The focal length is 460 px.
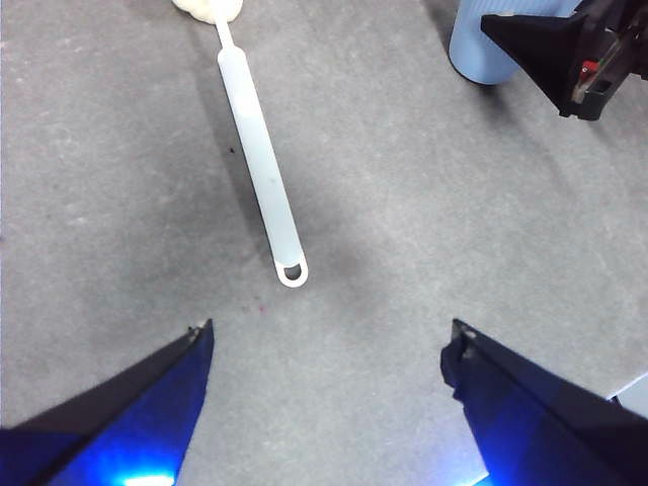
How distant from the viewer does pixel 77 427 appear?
64 millimetres

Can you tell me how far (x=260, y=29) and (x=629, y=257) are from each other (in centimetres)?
32.0

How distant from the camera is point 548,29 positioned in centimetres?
26.7

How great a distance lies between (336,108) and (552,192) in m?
0.172

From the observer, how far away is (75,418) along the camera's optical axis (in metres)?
0.066

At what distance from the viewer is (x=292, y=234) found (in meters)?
0.297

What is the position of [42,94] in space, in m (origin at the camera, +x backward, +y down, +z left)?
(-0.301, -0.097, 0.189)

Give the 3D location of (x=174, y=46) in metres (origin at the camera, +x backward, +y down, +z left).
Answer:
(-0.328, -0.140, 0.111)

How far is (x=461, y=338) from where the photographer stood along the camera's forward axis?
4.10 inches

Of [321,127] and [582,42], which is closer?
[582,42]

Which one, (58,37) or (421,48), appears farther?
(421,48)

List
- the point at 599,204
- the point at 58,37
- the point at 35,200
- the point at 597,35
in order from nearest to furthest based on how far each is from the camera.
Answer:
the point at 597,35 → the point at 35,200 → the point at 58,37 → the point at 599,204

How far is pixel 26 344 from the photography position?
257 millimetres

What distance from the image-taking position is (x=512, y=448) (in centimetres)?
7.3

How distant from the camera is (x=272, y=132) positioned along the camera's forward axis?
32.1 cm

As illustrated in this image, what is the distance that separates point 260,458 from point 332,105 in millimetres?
237

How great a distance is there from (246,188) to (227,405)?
0.217 m
